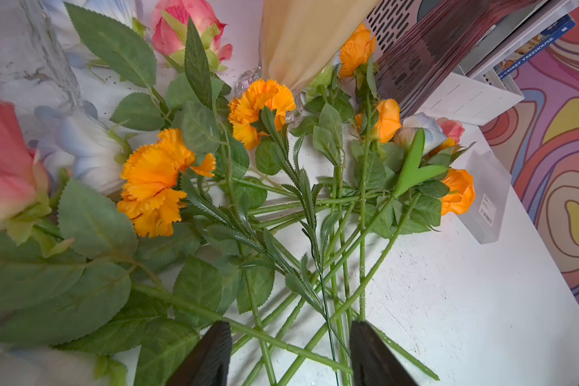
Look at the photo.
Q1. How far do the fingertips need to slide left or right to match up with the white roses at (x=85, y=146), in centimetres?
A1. left 13.2 cm

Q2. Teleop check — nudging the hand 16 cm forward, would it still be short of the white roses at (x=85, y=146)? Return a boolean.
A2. false

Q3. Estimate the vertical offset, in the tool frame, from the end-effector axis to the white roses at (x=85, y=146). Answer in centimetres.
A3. up 4.8 cm

